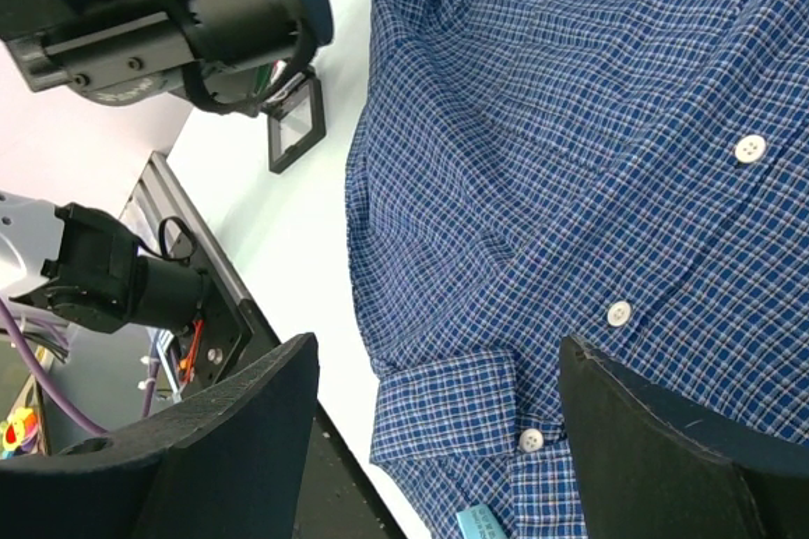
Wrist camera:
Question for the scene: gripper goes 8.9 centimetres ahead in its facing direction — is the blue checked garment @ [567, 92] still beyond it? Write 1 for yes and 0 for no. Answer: 1
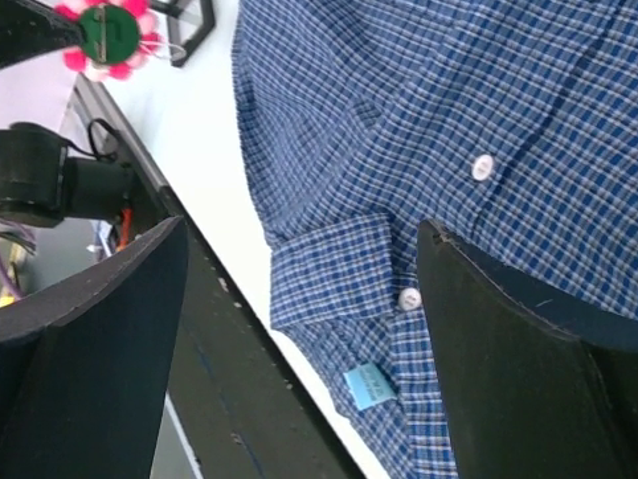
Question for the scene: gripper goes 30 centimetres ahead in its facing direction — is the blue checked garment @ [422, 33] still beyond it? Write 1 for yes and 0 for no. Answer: 0
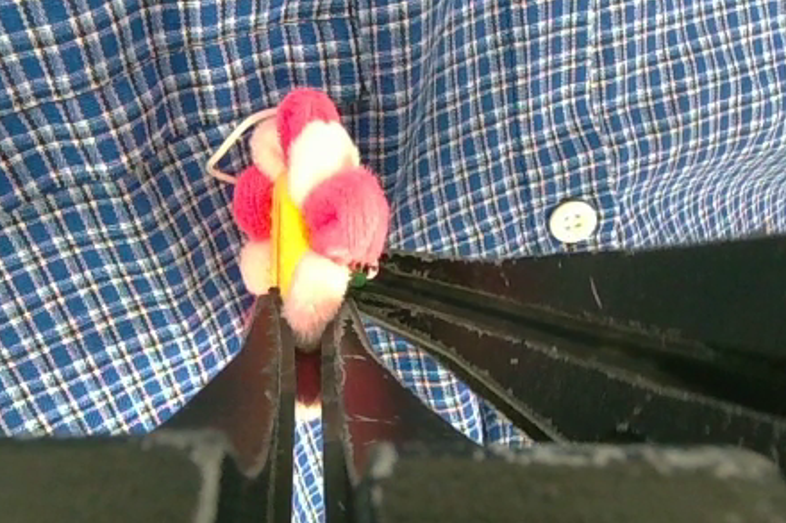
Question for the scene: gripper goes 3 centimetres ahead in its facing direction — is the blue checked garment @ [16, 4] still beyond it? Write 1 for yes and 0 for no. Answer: 0
